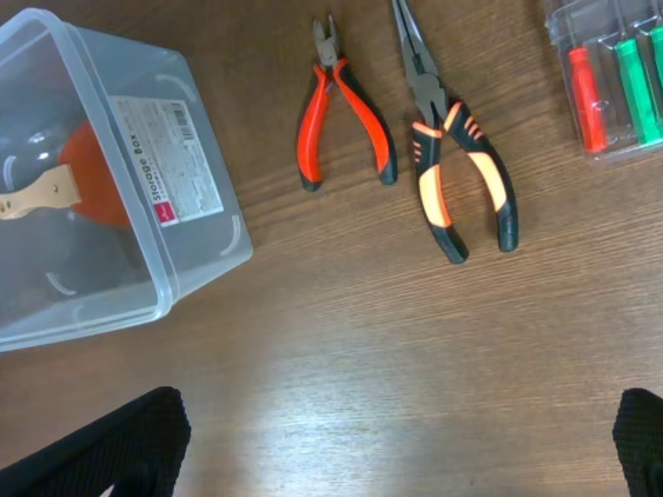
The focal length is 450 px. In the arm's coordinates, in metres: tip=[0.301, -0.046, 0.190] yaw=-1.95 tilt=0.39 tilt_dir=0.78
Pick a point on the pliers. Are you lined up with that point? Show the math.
Pliers: at (334, 69)
Going straight down, the gripper lands at: (514, 227)
Offset right in the image ≈ -0.117 m
Offset up in the image ≈ 0.090 m
Image right, in the arm's axes = (cos(yaw), sin(yaw)) = (cos(-1.95), sin(-1.95)) = (-0.370, -0.929)
Image up, in the arm's axes = (-sin(yaw), cos(yaw)) = (0.929, -0.370)
Move = offset right · image right + offset up · image up = -0.117 · (-0.370, -0.929) + 0.090 · (0.929, -0.370) = (0.127, 0.075) m
Goal = tip + move = (0.301, -0.046) + (0.127, 0.075) = (0.428, 0.029) m
Length of the move = √(0.127² + 0.075²) = 0.147 m
Lined up (within 0.02 m)? 0.147 ≥ 0.02, so no
